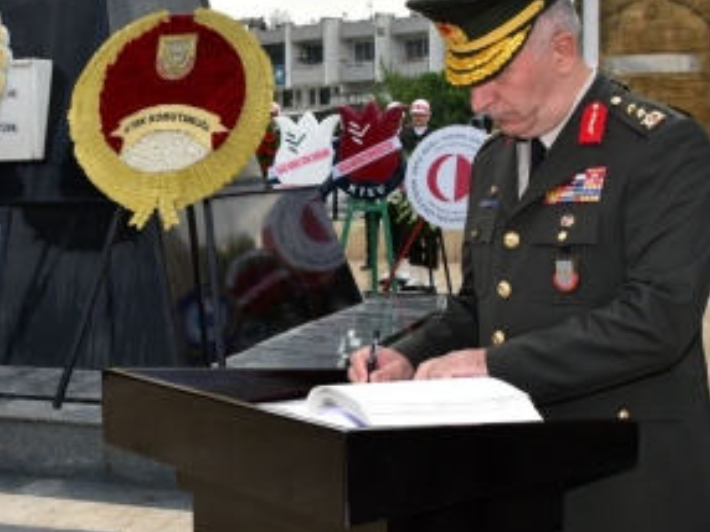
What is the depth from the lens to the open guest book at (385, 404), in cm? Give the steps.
Edges: (264, 409), (530, 399)
True span across the line of sight ≈ 37.5 cm
Span in pixels = √((530 − 264)² + (409 − 399)²) = 266 px
Focal length ≈ 1270 px
Distance = focal length × true span / span in pixels = 1270 × 37.5 / 266 = 179.0 cm
